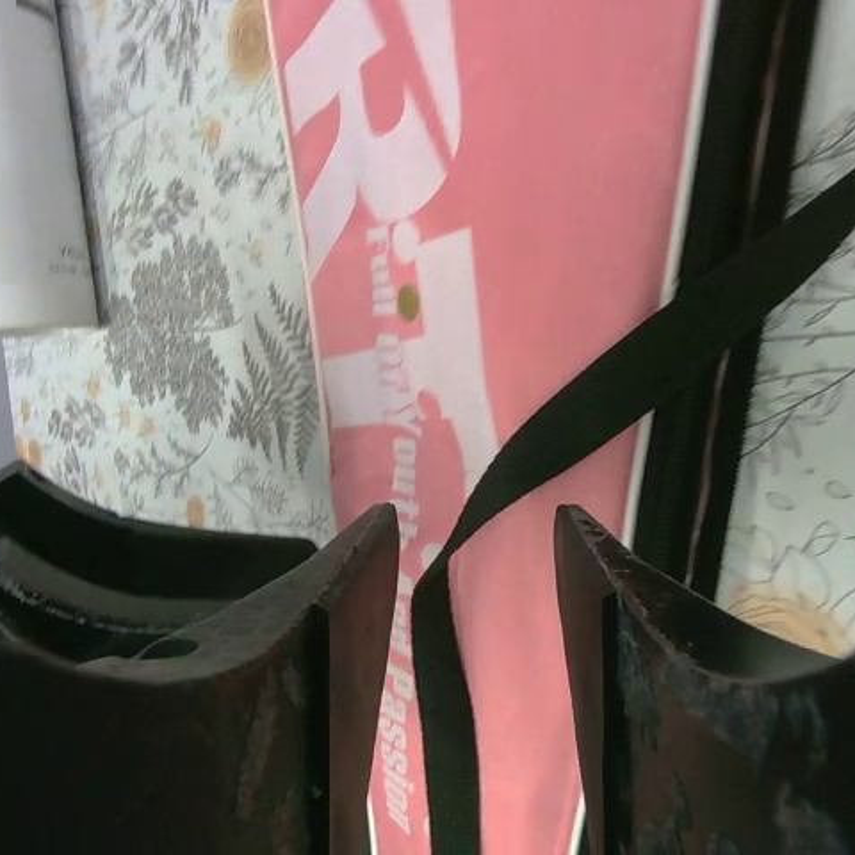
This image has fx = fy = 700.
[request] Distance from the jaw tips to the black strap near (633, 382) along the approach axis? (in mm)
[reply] Approximately 47 mm.
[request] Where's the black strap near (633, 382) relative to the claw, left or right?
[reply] That's right.
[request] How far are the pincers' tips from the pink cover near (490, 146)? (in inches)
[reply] That's about 4.5 in.
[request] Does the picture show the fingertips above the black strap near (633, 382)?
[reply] No.
